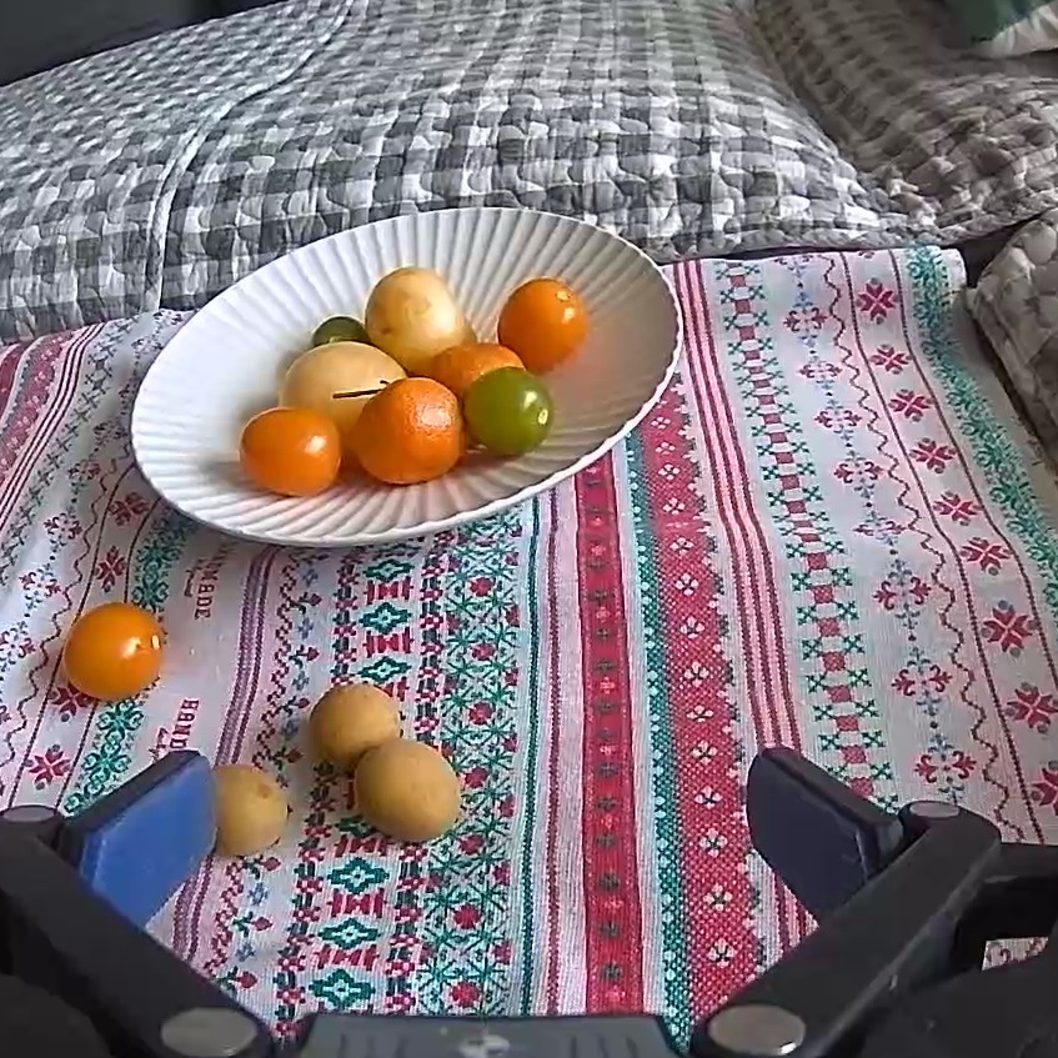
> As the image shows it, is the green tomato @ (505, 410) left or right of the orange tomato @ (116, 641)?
Right.
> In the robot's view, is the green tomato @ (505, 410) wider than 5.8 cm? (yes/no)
No.
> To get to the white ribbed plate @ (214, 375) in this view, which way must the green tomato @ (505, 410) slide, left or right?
Left.
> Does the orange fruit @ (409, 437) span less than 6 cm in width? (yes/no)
Yes.
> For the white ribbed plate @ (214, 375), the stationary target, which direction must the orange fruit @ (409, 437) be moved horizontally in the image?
Left.
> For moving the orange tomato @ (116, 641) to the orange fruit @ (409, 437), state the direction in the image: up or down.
Up.
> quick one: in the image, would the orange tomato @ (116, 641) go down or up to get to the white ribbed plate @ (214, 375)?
Up.
